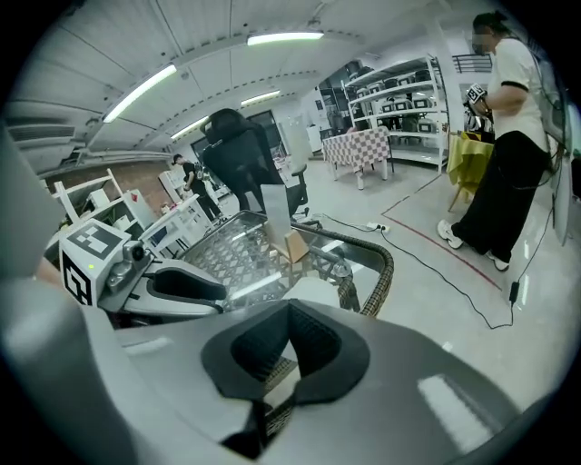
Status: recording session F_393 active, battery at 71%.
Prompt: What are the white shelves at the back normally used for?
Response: They are normally used for storing and organising things.

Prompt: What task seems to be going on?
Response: Someone seems to be using hand-held grippers at a glass-topped woven table, perhaps to handle the small items on it.

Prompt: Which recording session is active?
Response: Session F_393

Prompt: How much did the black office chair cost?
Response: The photo can't show what the chair cost, so I can't tell.

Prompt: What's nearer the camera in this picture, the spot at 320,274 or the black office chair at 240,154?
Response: The spot at 320,274, by the look of it.

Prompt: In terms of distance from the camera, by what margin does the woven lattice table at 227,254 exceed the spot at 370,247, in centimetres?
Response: by 16.2 cm

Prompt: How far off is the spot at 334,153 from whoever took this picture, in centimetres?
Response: The camera is 193.6 cm from the spot at 334,153.

